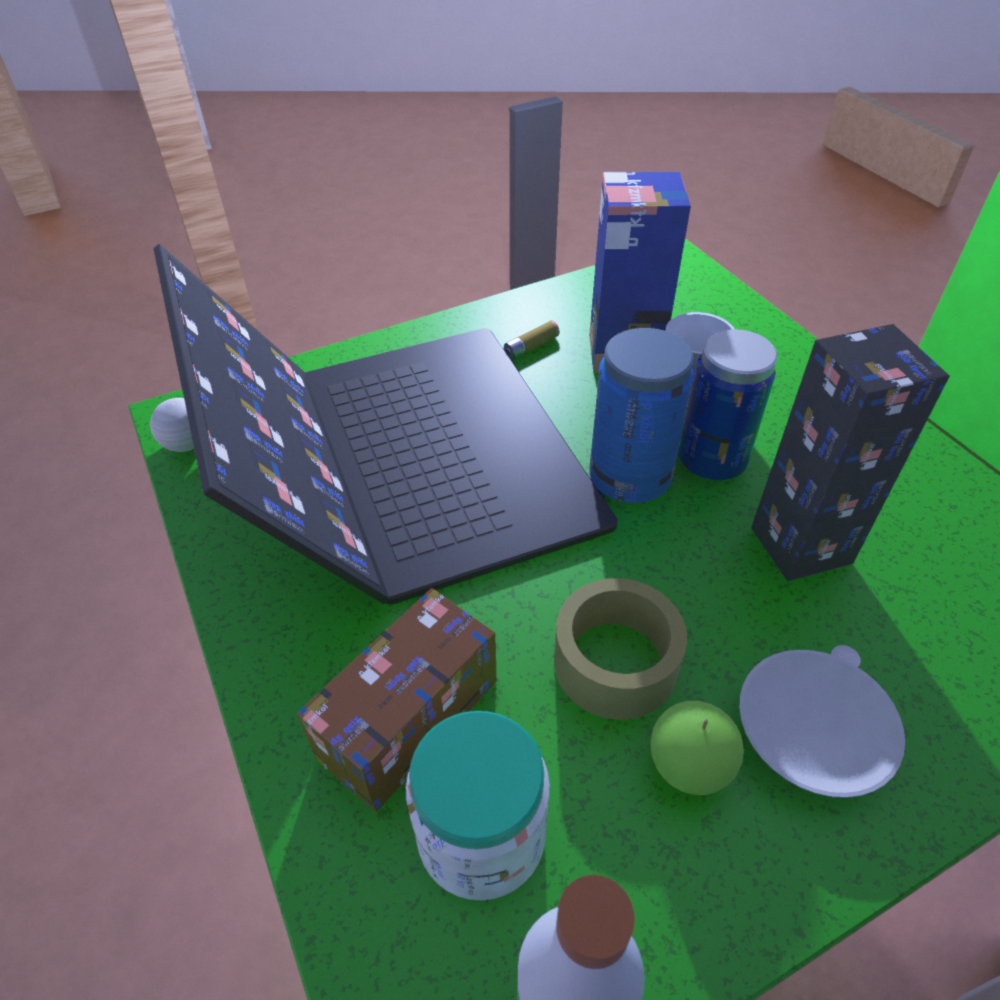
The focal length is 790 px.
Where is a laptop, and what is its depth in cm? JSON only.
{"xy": [377, 451], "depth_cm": 80.0}
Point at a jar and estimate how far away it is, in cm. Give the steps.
Position in the image: (727, 403)
Edges: (703, 477), (748, 331)
Span in the image = √((748 - 703)² + (477 - 331)²) = 153 px
True span ≈ 14.5 cm
Depth = focal length × true span / span in the image = 790 × 14.5 / 153 = 74.9 cm
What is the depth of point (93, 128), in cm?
321.9
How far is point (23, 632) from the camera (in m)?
1.584
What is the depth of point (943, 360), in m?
1.881
